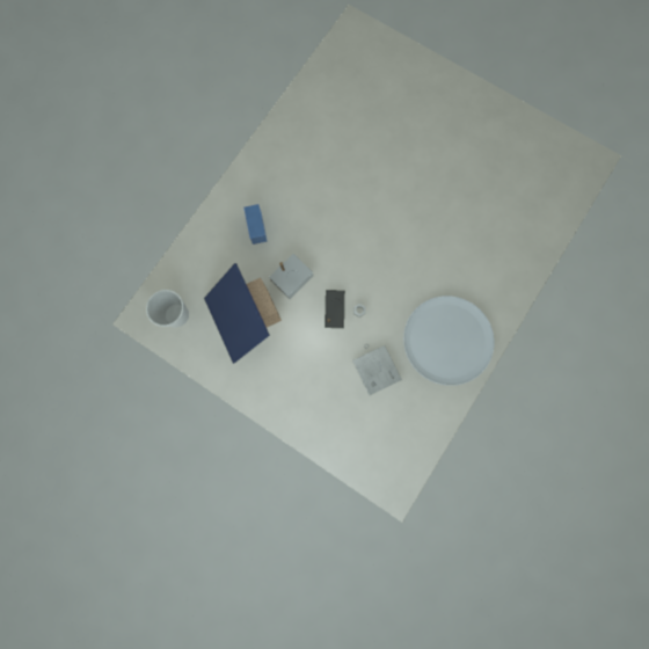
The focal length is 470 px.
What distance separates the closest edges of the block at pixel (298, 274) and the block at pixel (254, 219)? 0.071m.
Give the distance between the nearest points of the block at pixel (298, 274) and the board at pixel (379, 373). 0.194m.
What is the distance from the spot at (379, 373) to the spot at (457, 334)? 0.192m.
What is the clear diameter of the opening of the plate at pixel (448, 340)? 0.190m.
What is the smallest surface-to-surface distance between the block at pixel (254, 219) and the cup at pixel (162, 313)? 0.195m.
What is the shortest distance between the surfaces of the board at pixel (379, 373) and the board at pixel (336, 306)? 0.072m.
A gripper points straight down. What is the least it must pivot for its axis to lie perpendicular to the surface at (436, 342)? 0 degrees.
